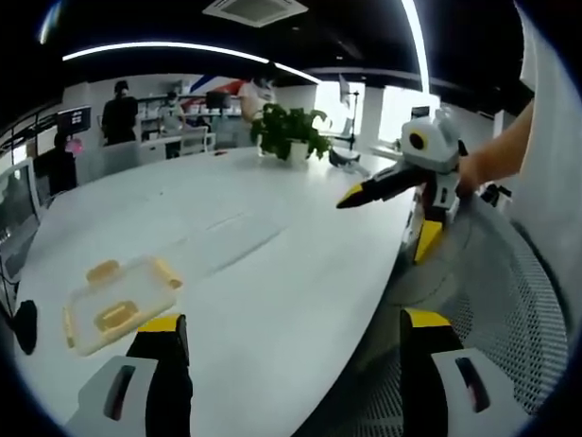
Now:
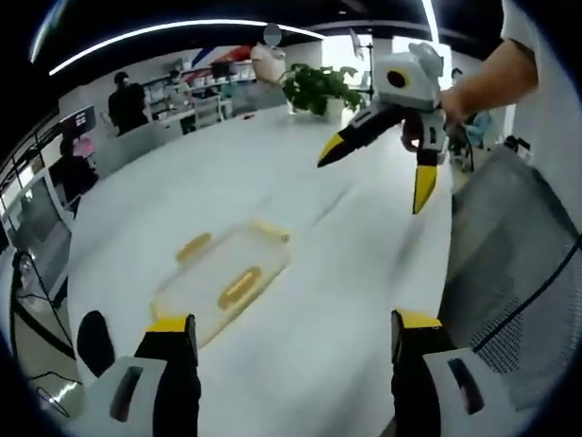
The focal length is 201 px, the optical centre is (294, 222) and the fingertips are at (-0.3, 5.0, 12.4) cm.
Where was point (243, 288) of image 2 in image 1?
[118, 317]
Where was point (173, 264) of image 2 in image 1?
[85, 281]
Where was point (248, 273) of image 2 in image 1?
[123, 307]
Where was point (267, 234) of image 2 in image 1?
[162, 275]
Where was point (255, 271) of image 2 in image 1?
[131, 307]
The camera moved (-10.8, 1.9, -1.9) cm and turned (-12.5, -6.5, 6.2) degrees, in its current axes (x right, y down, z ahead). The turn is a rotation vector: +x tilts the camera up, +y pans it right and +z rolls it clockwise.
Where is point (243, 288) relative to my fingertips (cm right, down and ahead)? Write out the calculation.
In image 1: (118, 317)
Lens distortion: too large to triangulate
Estimated depth: about 19.1 cm
Right of the camera: about -5.2 cm
Down from the camera: about 6.7 cm
From the fingertips = (right, down, depth) - fingertips = (-5.2, 6.7, 19.1) - (-0.3, 5.0, 12.4) = (-4.9, 1.7, 6.7) cm
Between the fingers? no
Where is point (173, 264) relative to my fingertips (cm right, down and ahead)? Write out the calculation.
In image 1: (85, 281)
Lens distortion: too large to triangulate
Estimated depth: about 24.7 cm
Right of the camera: about -17.4 cm
Down from the camera: about 6.0 cm
From the fingertips = (right, down, depth) - fingertips = (-17.4, 6.0, 24.7) - (-0.3, 5.0, 12.4) = (-17.1, 1.0, 12.3) cm
Between the fingers? no
